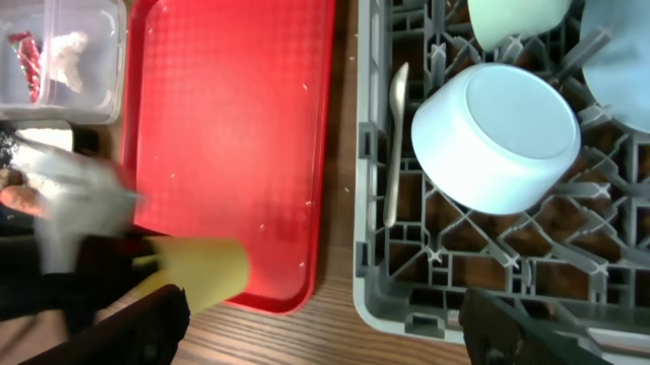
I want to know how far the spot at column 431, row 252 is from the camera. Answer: Approx. 322 mm.
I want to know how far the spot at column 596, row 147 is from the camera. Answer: Approx. 280 mm.
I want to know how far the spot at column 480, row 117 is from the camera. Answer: Approx. 219 mm.
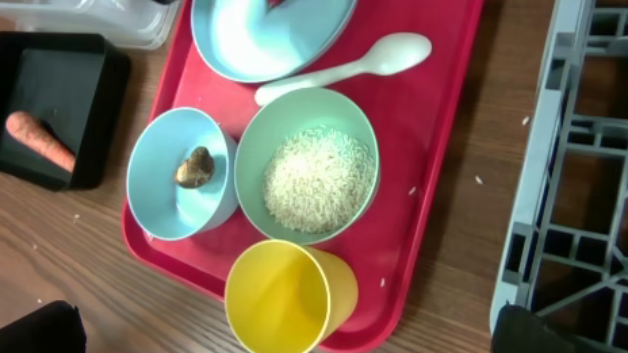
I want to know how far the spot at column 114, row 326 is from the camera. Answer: Approx. 448 mm.
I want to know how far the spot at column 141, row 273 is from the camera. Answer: Approx. 443 mm.
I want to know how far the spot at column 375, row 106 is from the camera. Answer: Approx. 358 mm.
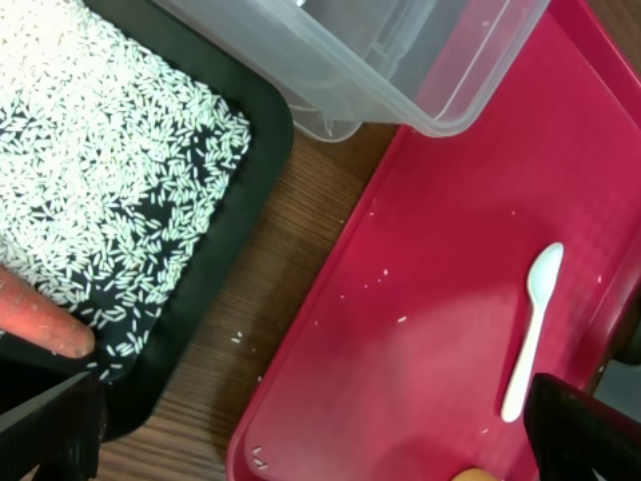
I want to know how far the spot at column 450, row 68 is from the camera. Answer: Approx. 182 mm.
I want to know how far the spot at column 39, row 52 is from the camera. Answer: Approx. 191 mm.
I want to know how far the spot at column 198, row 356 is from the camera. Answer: Approx. 252 mm.
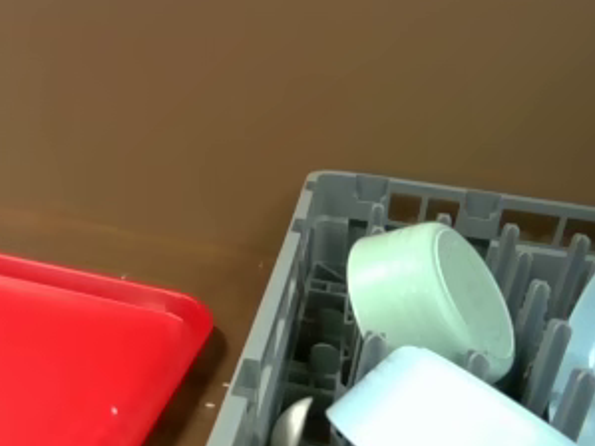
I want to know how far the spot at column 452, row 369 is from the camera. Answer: Approx. 257 mm.
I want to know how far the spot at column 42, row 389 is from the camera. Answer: Approx. 392 mm.
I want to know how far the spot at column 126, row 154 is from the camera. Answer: Approx. 625 mm.
